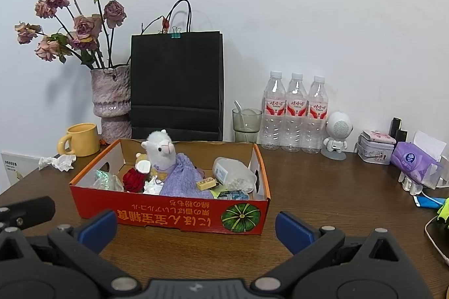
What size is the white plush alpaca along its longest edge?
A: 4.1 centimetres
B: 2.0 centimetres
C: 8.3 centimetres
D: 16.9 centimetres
C

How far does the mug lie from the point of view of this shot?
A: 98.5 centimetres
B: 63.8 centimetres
B

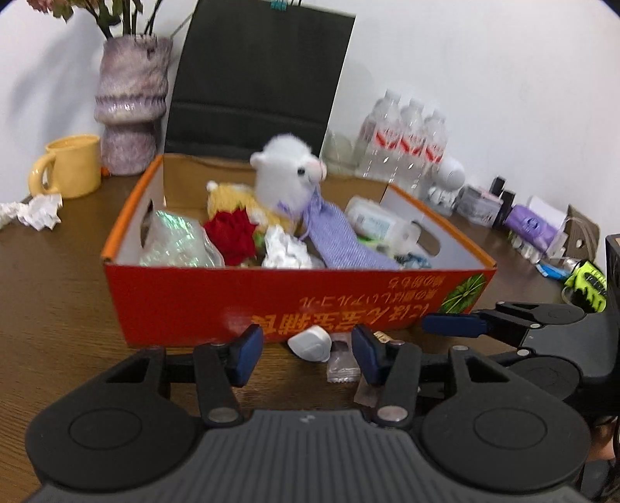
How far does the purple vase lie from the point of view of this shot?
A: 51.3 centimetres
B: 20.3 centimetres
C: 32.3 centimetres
C

